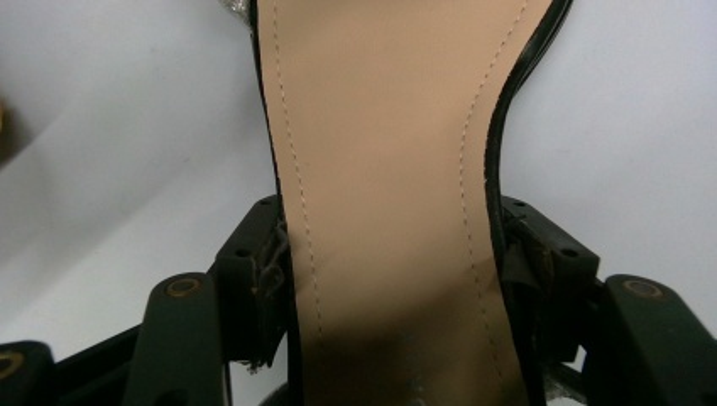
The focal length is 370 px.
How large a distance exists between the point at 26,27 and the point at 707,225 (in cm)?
21.1

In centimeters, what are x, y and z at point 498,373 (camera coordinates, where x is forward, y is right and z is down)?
(7.2, 2.7, 3.3)

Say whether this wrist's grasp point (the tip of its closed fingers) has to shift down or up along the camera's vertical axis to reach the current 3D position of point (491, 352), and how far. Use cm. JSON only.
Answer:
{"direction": "down", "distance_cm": 2.2}

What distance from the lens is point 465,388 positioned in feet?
0.23

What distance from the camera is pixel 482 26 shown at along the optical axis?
7.7 cm

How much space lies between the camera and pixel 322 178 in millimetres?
80

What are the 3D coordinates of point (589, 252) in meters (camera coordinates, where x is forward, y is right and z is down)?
(0.069, 0.044, 0.009)

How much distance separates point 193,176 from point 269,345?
0.06 metres

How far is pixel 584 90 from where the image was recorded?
0.10m

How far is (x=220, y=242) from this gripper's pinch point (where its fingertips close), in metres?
0.05

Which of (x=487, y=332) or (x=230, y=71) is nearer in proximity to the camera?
(x=487, y=332)

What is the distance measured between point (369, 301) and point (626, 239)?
8.5 centimetres

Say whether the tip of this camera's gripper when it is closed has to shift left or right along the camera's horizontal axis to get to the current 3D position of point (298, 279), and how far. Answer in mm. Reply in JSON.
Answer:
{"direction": "left", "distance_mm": 22}

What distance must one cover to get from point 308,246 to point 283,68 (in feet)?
0.13

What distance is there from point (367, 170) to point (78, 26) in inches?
4.00

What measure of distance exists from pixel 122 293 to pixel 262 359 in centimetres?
7.5

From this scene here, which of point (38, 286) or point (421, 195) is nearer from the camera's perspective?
point (421, 195)

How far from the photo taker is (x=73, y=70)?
111mm

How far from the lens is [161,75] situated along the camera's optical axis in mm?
110

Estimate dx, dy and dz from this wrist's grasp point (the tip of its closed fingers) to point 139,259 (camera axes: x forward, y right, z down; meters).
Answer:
(0.004, -0.080, 0.011)

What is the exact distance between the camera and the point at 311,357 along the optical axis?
0.244ft

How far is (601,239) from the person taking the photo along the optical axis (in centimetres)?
10.9

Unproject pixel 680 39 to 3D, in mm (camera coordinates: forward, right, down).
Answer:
(101, 90, -45)

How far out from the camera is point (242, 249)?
0.07 metres
